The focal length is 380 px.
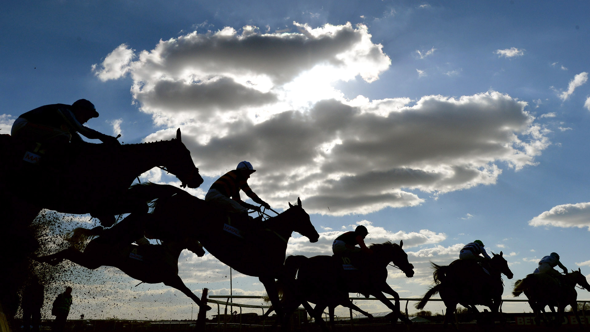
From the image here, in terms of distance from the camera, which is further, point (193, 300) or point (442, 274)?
point (442, 274)

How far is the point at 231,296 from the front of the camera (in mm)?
10234

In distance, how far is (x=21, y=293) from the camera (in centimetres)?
560

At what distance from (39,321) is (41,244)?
3.90 m

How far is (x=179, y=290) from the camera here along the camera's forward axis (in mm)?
10227

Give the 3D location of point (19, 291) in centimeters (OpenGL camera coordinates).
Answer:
(-390, -178, -537)

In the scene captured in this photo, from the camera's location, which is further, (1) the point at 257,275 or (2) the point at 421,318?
(2) the point at 421,318

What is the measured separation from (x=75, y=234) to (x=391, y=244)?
8.87m

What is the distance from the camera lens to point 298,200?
9.25 metres

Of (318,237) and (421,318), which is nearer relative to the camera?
(318,237)

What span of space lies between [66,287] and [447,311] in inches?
455

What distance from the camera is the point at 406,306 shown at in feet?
42.6

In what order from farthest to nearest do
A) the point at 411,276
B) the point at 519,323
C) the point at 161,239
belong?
the point at 519,323, the point at 411,276, the point at 161,239

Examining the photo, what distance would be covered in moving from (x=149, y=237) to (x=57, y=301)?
477cm

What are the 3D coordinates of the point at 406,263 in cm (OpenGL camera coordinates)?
(353, -309, -1205)

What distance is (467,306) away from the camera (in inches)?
468

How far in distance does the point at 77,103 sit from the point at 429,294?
12.1m

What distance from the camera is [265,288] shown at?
7875 millimetres

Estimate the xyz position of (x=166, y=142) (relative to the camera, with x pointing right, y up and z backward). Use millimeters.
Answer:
(-2248, 406, -6637)

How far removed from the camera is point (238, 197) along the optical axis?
8172 mm

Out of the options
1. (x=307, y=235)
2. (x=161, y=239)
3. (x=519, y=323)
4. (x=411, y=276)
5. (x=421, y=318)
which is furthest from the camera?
(x=421, y=318)

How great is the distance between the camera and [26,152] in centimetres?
517

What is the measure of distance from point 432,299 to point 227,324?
7.51 meters
